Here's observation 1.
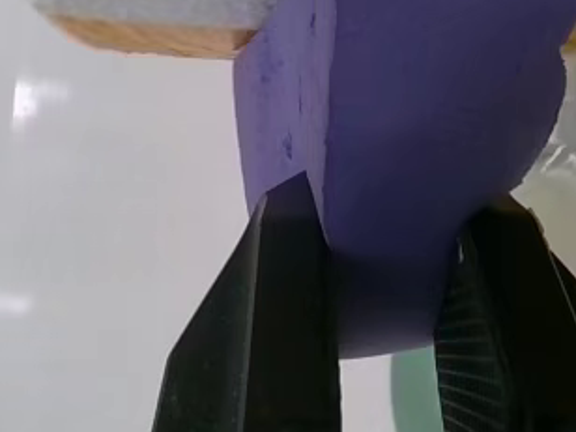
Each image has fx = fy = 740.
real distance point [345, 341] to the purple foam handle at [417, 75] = 0.034 m
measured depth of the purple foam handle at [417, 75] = 0.068 m
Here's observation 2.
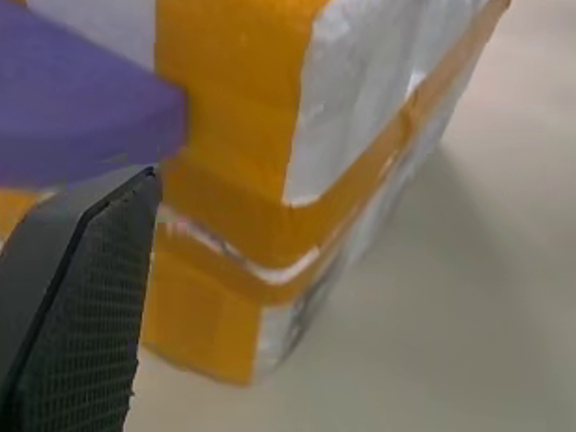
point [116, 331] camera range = 0.086 m
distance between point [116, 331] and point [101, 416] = 0.010 m
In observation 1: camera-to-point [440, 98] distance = 0.069 m
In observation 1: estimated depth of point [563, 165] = 0.415 m
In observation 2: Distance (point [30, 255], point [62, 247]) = 0.003 m
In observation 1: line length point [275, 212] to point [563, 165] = 0.373 m
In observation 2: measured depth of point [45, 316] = 0.065 m
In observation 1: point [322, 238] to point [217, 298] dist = 0.012 m
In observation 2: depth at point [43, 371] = 0.065 m
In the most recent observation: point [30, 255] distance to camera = 0.072 m
